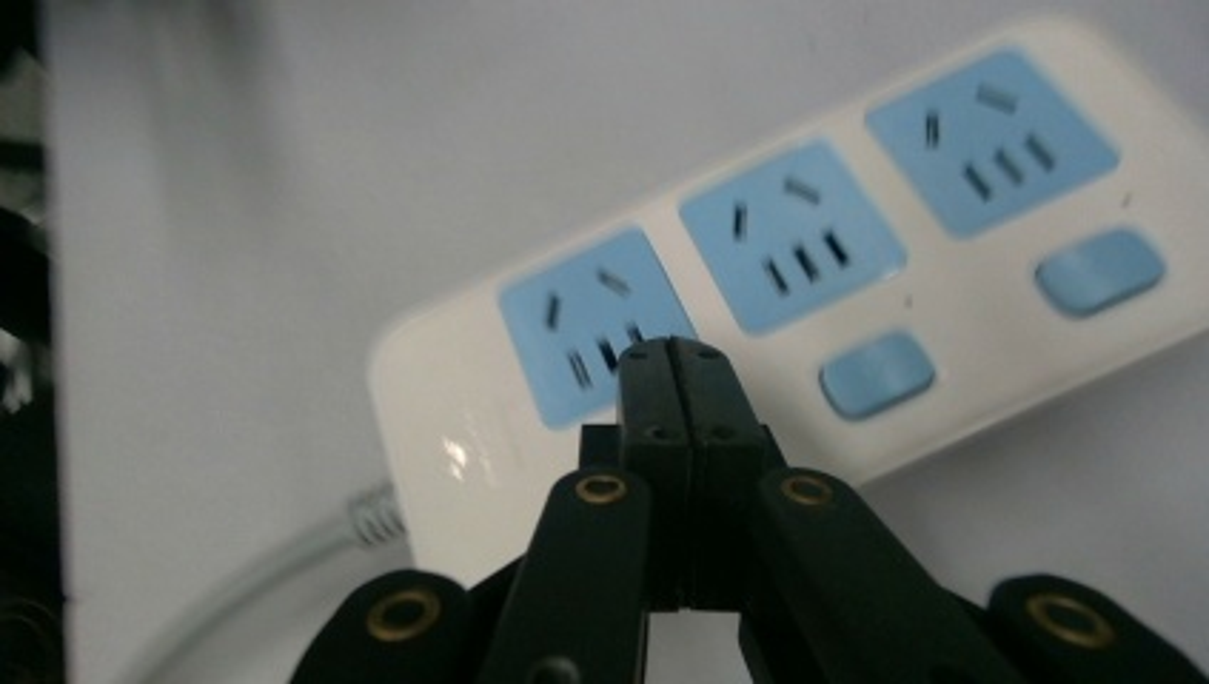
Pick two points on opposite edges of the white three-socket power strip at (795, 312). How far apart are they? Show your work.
True span ~ 6.8 cm
Edge pixels: (728, 162), (869, 477)
Span in the image = sqrt((869 - 728)**2 + (477 - 162)**2) = 345 px
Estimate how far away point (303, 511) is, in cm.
15.8
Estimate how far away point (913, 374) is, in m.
0.106
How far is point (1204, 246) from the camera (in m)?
0.104
